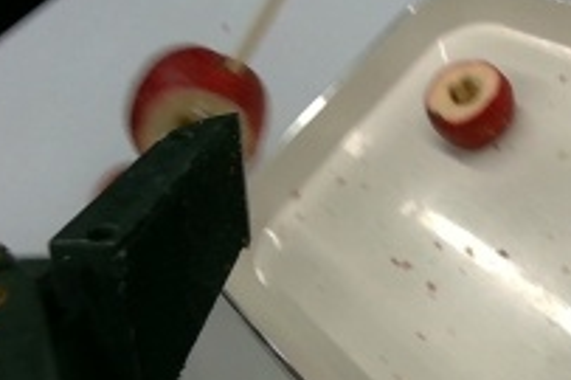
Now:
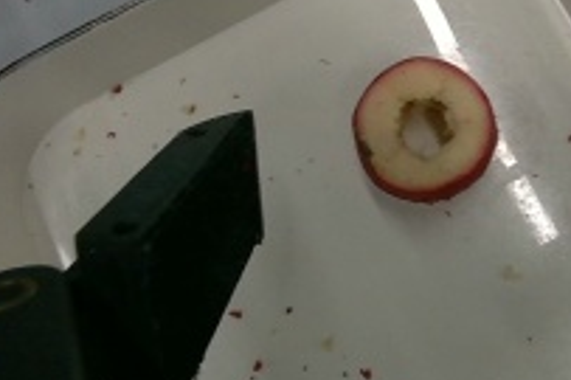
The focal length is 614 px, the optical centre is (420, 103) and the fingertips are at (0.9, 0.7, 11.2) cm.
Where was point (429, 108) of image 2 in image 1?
[462, 84]
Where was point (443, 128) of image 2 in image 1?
[472, 88]
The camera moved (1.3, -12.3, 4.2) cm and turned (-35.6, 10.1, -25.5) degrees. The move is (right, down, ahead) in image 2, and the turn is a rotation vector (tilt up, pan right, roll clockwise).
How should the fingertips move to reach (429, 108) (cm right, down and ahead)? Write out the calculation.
Match in image 1: (462, 84)
Lens distortion: small
Without the rotation = (462, 84) rotated by (35.6, -10.1, 25.5) degrees = (456, -351)
Disparity in y = -351 − 108 = -459 px
Pixels from centre = -351 − 103 = -454 px
Depth = (focal length × move down − pixels from centre × move ahead) ÷ disparity = (614 × (-12.3) − (-454) × 4.2) ÷ (-459) = (-7552.2 − (-1906.8)) ÷ (-459) = -5645.4 ÷ (-459) = 12.3 cm
Right of the camera = (x − centre x) × depth ÷ focal length = (429 − 420) × 12.3 ÷ 614 = 0.2 cm
Down from the camera = (y − centre y) × depth ÷ focal length = (108 − 103) × 12.3 ÷ 614 = 0.1 cm
Offset = (right, down, depth) − fingertips = (0.2, 0.1, 12.3) − (0.9, 0.7, 11.2) = (-0.7, -0.6, 1.1) cm
Is that point where the fingertips would close? maybe
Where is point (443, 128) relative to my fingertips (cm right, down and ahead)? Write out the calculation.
Match in image 1: (472, 88)
Lens distortion: small
Without the rotation = (472, 88) rotated by (35.6, -10.1, 25.5) degrees = (465, -338)
Disparity in y = -338 − 128 = -466 px
Pixels from centre = -338 − 103 = -441 px
Depth = (focal length × move down − pixels from centre × move ahead) ÷ disparity = (614 × (-12.3) − (-441) × 4.2) ÷ (-466) = (-7552.2 − (-1852.2)) ÷ (-466) = -5700 ÷ (-466) = 12.2 cm
Right of the camera = (x − centre x) × depth ÷ focal length = (443 − 420) × 12.2 ÷ 614 = 0.5 cm
Down from the camera = (y − centre y) × depth ÷ focal length = (128 − 103) × 12.2 ÷ 614 = 0.5 cm
Offset = (right, down, depth) − fingertips = (0.5, 0.5, 12.2) − (0.9, 0.7, 11.2) = (-0.4, -0.2, 1.0) cm
Is that point where the fingertips would close? maybe
